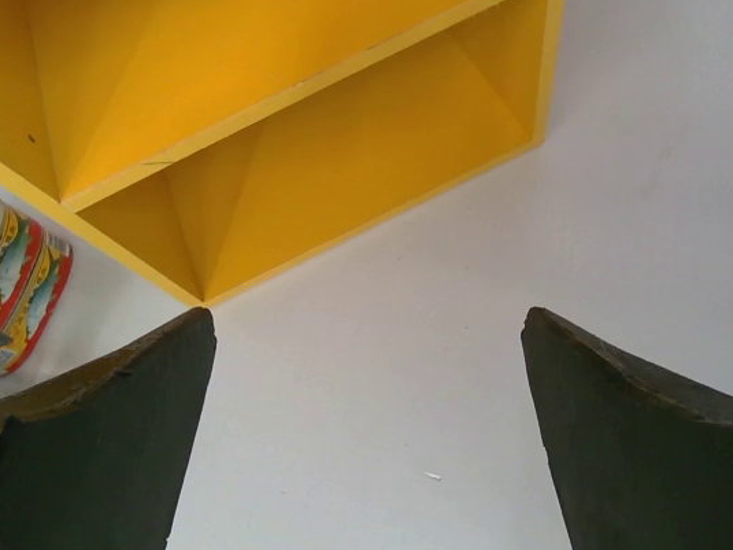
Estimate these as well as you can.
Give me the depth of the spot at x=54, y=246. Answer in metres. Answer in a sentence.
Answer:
The z-distance from the camera to the spot at x=54, y=246 is 0.515 metres.
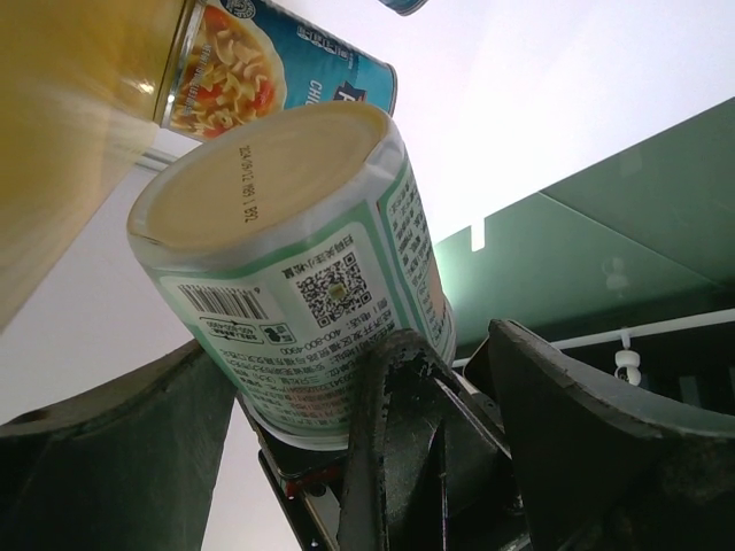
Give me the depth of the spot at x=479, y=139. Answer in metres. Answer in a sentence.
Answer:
The z-distance from the camera to the spot at x=479, y=139 is 0.681 metres.
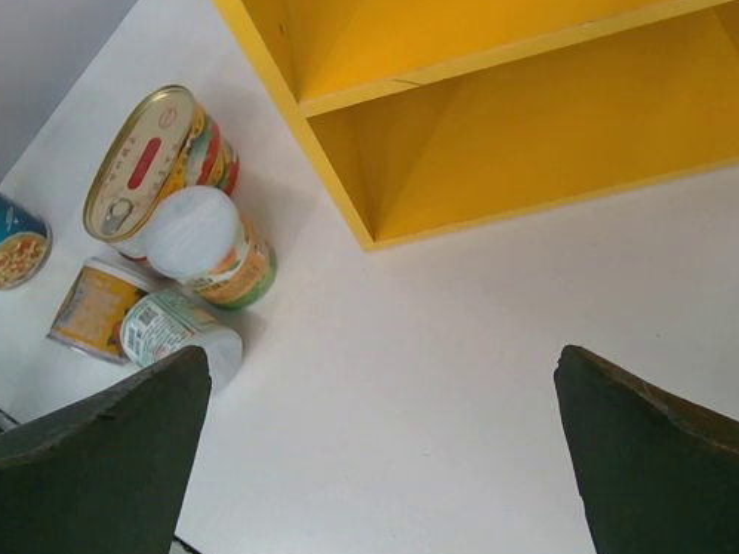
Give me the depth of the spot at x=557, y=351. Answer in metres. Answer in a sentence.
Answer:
The z-distance from the camera to the spot at x=557, y=351 is 0.421 metres.
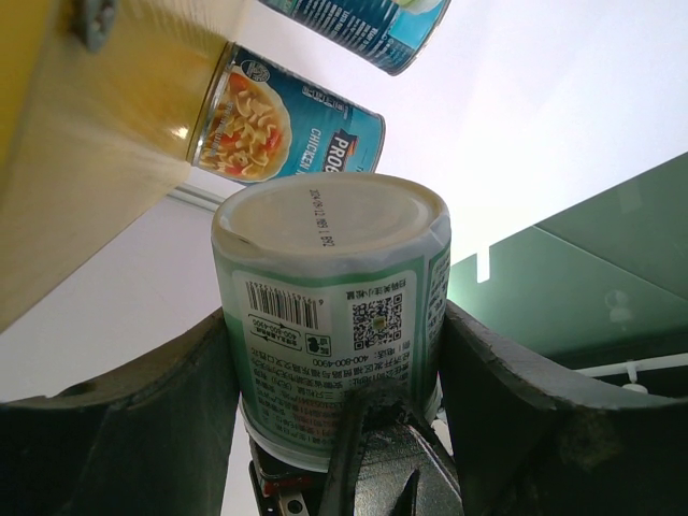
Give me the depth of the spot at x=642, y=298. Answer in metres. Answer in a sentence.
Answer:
The z-distance from the camera to the spot at x=642, y=298 is 1.174 metres.
